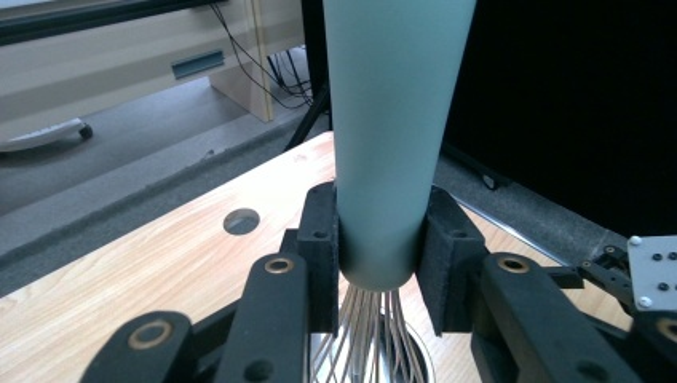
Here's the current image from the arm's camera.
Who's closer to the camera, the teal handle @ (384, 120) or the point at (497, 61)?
The teal handle @ (384, 120)
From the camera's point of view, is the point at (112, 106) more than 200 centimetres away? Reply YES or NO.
NO
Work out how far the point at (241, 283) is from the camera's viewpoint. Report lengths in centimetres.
About 40.6 centimetres
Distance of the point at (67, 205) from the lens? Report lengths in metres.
About 1.291 metres
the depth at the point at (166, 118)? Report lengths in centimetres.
About 172.4 centimetres
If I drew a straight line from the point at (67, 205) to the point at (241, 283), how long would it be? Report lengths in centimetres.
About 126.7 centimetres
